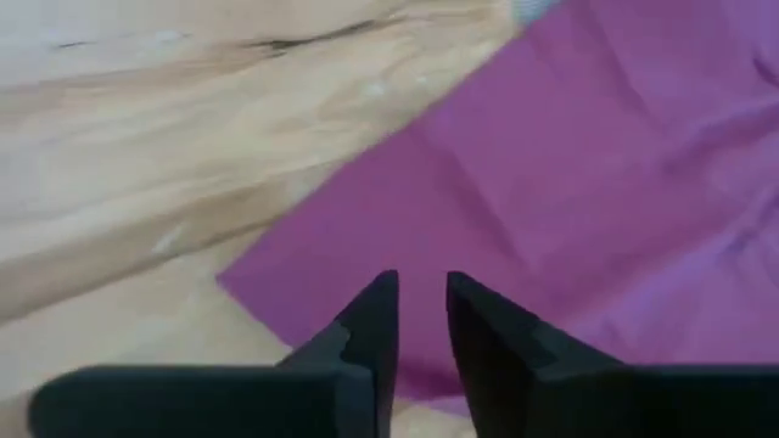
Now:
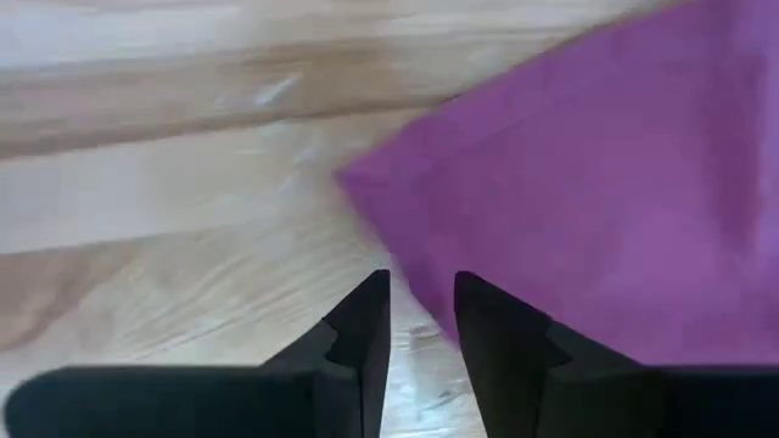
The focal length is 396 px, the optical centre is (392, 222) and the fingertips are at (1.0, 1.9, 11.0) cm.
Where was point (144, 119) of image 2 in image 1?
[80, 279]
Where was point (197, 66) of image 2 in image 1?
[113, 236]
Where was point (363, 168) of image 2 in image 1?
[240, 266]
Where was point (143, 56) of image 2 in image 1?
[76, 239]
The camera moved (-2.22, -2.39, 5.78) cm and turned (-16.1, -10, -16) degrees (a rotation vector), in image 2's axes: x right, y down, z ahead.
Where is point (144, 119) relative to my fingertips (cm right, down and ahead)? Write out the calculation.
Same point in image 1: (80, 279)
Lens distortion: small, but the parallax is too slight for a reliable depth
Depth by eye ≈ 9.5 cm
Right of the camera = (x - centre x) * depth / focal length = (144 - 392) * 9.5 / 396 = -5.9 cm
Down from the camera = (y - centre y) * depth / focal length = (119 - 222) * 9.5 / 396 = -2.5 cm
From the fingertips = (right, down, depth) - fingertips = (-5.9, -2.5, 9.5) - (1.0, 1.9, 11.0) = (-6.9, -4.4, -1.5) cm
Would closing now pinch that exact spot? no
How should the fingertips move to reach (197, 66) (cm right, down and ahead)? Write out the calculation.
Same point in image 1: (113, 236)
Lens distortion: small, but the parallax is too slight for a reliable depth
Depth by eye ≈ 9.2 cm
Right of the camera = (x - centre x) * depth / focal length = (197 - 392) * 9.2 / 396 = -4.5 cm
Down from the camera = (y - centre y) * depth / focal length = (66 - 222) * 9.2 / 396 = -3.6 cm
From the fingertips = (right, down, depth) - fingertips = (-4.5, -3.6, 9.2) - (1.0, 1.9, 11.0) = (-5.5, -5.5, -1.8) cm
Would closing now pinch that exact spot? no
